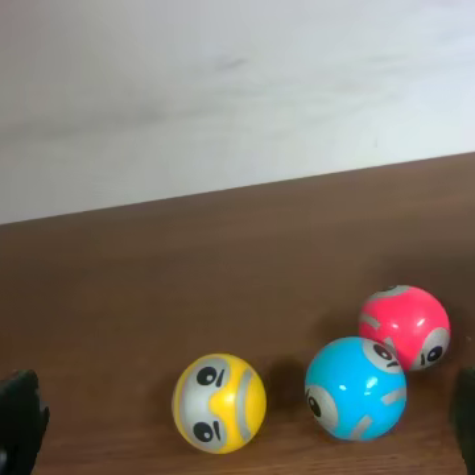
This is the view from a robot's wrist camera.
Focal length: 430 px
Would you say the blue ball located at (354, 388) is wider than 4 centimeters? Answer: yep
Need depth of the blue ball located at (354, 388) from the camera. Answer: approx. 233 millimeters
